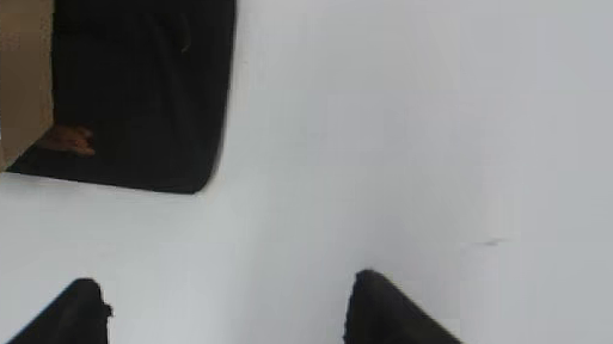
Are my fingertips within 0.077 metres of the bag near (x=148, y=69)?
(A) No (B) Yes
A
